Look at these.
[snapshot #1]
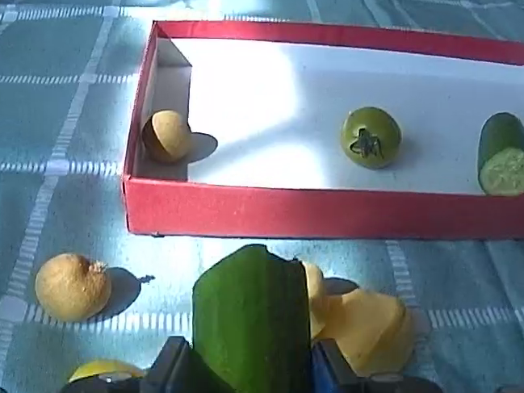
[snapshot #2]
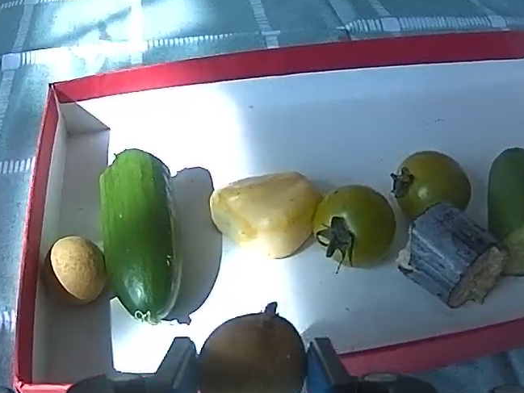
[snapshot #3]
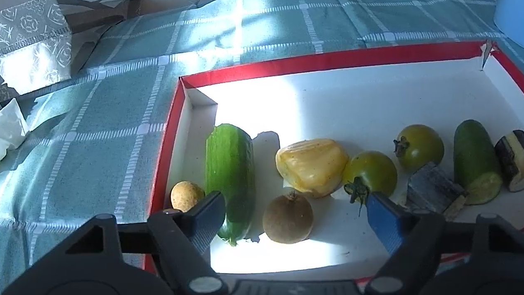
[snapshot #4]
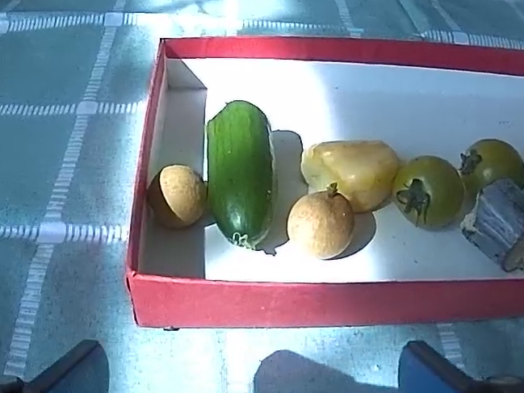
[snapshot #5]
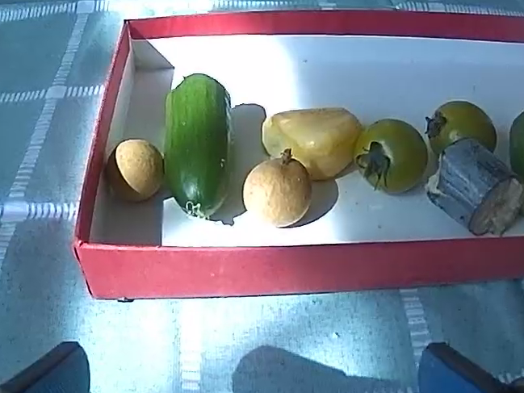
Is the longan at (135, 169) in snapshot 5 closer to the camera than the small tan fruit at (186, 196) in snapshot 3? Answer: no
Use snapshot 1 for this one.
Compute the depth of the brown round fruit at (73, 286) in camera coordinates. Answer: 0.233 m
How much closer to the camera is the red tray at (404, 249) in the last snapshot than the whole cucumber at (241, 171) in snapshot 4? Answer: 0.043 m
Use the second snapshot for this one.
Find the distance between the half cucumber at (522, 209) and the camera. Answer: 0.238 m
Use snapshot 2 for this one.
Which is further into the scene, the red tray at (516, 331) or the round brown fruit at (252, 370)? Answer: the red tray
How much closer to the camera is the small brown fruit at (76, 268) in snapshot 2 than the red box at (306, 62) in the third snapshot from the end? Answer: 0.038 m
